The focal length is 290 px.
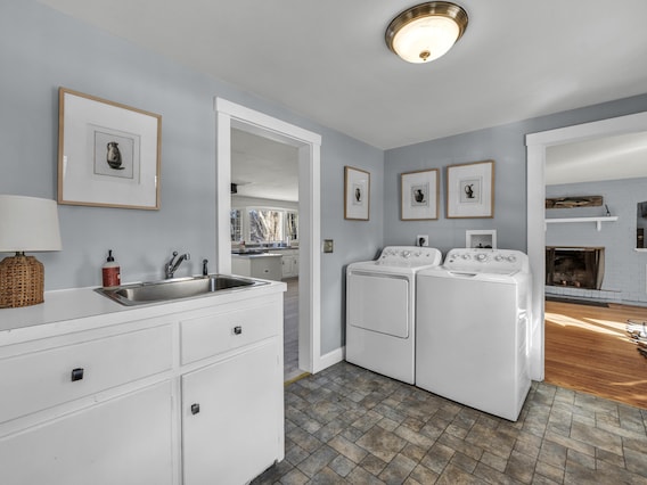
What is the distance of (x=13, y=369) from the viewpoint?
2.75 feet

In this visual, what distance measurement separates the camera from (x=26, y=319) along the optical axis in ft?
3.04

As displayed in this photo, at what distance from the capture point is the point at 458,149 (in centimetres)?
289

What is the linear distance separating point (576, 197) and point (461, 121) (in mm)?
4786

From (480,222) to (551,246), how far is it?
4.42 meters

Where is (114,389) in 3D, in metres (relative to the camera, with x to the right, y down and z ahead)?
(-0.72, 0.51, 1.02)

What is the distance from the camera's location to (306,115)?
2514mm

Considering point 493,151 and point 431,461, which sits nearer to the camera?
point 431,461

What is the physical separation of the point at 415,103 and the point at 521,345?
196 cm

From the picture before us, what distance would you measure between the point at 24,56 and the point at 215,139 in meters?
0.88

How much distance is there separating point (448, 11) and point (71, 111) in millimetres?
1781

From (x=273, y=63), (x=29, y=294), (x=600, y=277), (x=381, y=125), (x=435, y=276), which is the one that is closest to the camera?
(x=29, y=294)

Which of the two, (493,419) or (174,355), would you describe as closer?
(174,355)

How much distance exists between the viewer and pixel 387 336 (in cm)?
257

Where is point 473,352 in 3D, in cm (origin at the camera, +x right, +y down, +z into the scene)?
(110, 80, 211)

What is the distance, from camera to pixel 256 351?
1.45 m

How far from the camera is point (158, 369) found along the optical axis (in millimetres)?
1124

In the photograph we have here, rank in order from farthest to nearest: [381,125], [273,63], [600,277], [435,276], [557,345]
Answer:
1. [600,277]
2. [557,345]
3. [381,125]
4. [435,276]
5. [273,63]

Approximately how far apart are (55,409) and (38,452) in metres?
0.12

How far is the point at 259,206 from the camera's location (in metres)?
7.98

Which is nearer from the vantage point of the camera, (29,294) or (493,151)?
(29,294)

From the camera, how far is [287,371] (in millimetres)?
2668

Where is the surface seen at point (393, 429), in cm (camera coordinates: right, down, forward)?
(46, 122, 188)
